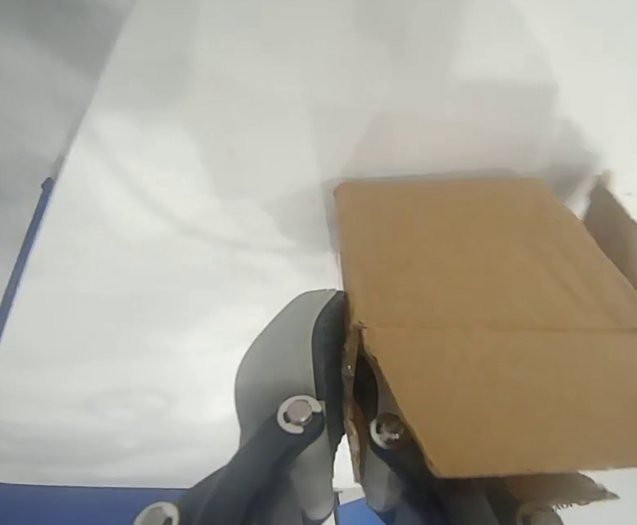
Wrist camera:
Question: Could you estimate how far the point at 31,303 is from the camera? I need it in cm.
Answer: 18.9cm or so.

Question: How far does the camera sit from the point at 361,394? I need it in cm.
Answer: 10.4cm from the camera.

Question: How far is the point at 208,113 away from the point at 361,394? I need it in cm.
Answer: ~9.9cm

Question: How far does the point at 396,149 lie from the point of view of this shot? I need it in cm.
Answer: 15.2cm.

